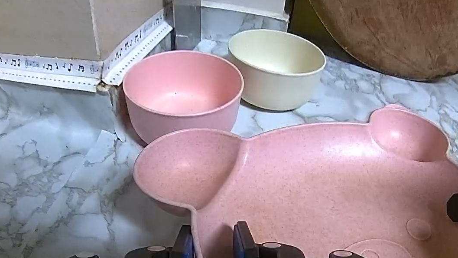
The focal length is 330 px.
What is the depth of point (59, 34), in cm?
26.7
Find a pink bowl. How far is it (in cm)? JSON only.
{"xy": [173, 90], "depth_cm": 35.0}
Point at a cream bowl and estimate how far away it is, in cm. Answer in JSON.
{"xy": [286, 59], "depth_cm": 40.0}
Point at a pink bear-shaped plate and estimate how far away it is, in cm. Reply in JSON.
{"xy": [370, 189], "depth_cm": 19.8}
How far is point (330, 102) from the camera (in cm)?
38.3
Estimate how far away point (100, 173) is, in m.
0.281
